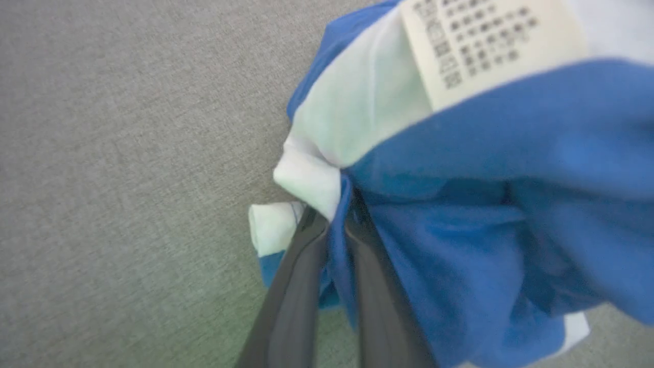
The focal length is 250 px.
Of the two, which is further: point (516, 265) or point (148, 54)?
point (148, 54)

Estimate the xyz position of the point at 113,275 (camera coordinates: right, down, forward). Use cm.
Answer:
(-8.2, 4.0, 9.2)

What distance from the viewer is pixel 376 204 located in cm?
9.5

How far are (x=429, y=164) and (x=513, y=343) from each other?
76mm

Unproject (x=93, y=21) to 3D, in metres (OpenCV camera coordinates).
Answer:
(-0.120, -0.078, 0.121)

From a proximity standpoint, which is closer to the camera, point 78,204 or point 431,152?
point 431,152

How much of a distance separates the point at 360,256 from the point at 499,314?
0.159ft

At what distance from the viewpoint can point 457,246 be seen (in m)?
0.077

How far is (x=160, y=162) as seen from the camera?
0.106 meters

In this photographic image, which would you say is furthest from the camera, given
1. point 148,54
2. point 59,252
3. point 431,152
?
point 148,54

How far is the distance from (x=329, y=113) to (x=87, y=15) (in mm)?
145

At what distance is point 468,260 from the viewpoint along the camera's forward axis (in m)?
0.075

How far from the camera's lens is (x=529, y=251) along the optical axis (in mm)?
76

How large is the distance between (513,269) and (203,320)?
11.1cm

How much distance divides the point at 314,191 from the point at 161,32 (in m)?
0.117

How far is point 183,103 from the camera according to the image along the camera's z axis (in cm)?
11.4

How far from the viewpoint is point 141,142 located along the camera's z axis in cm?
10.7

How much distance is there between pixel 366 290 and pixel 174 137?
10.2 cm

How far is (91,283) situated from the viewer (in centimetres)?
9.0

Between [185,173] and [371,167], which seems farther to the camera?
[185,173]

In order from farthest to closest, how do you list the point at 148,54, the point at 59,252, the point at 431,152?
the point at 148,54, the point at 59,252, the point at 431,152

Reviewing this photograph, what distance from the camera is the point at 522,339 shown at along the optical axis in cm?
8.6

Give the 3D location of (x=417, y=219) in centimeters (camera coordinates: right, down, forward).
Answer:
(3.1, 1.6, 8.4)
